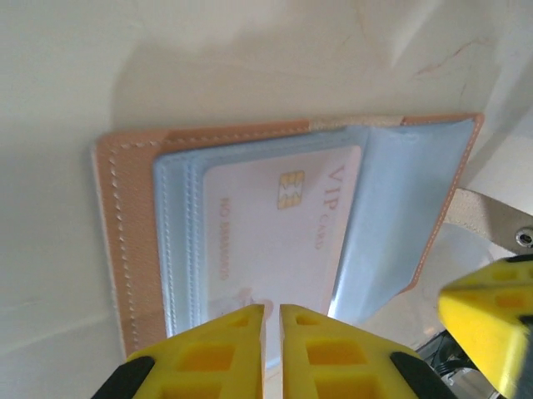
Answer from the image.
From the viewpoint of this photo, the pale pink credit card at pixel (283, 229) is 0.11 metres away.
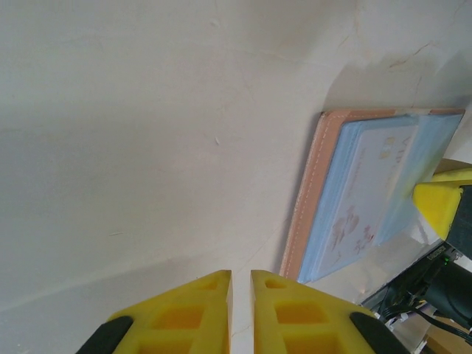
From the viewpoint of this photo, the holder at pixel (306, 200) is 0.14 metres away.
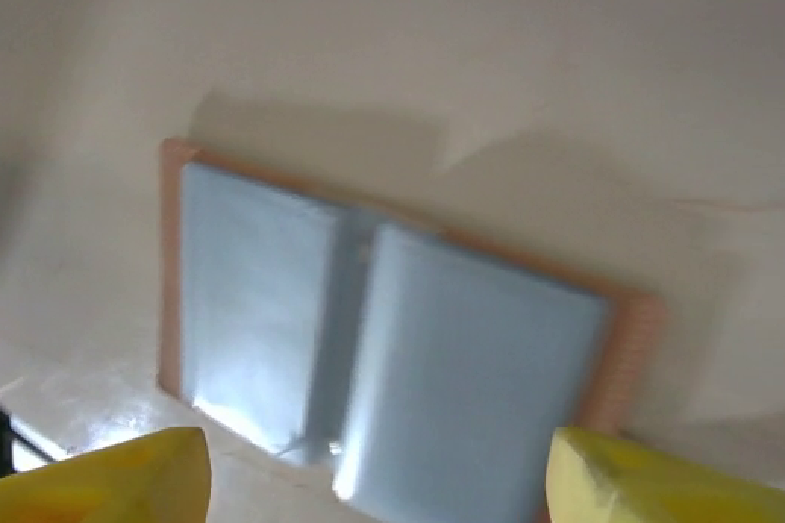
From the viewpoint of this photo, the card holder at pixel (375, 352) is 0.17 metres away.
